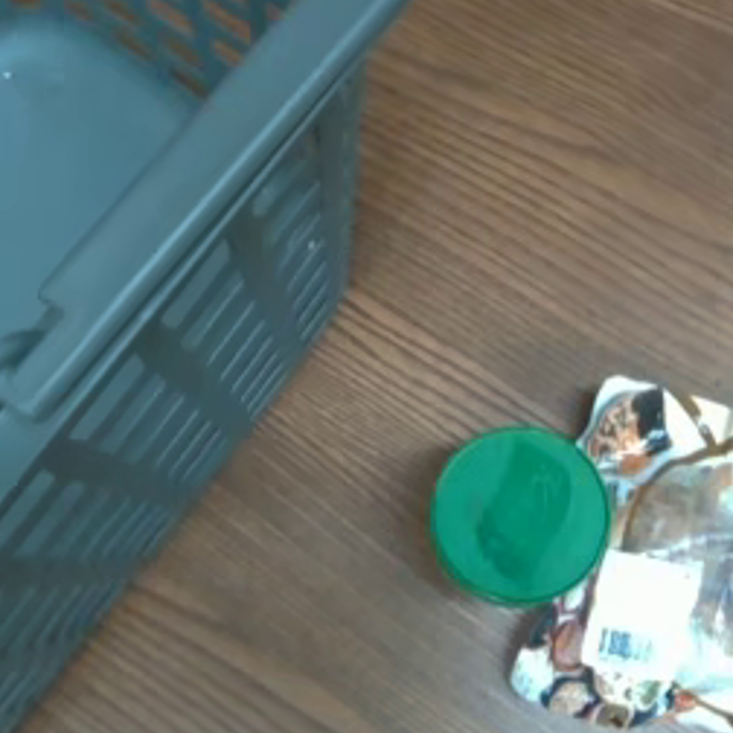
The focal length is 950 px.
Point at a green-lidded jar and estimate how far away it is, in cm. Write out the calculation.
Pixel: (522, 493)
Edges: (431, 516), (609, 516)
Size in pixels = 609 - 431 = 178 px
Actual size ≈ 6.5 cm
Distance from the camera = focal length · actual size / size in pixels = 950 · 6.5 / 178 = 34.7 cm
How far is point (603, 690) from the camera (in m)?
0.41
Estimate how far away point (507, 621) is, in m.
0.42
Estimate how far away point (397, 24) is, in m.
0.48
